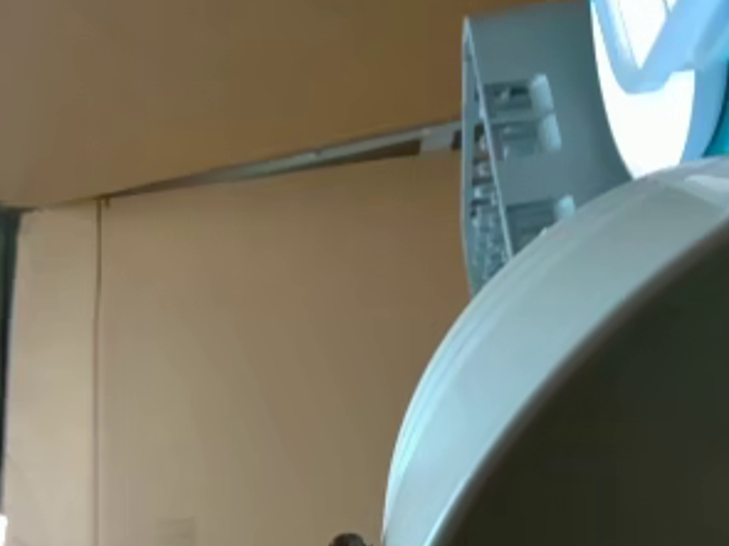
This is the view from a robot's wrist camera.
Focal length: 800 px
The depth of the spot at pixel column 77, row 55 is 818 millimeters.
The spot at pixel column 339, row 485 sits 1117 millimeters from the camera.
Depth-wise, the spot at pixel column 70, row 525 exceeds the spot at pixel column 695, row 441 by 1016 millimeters.
The estimated depth of the spot at pixel column 250, row 361 from the camera is 1179 millimeters.
Between the spot at pixel column 179, row 542 and the spot at pixel column 678, row 1, the one lying at greater depth is the spot at pixel column 179, row 542.
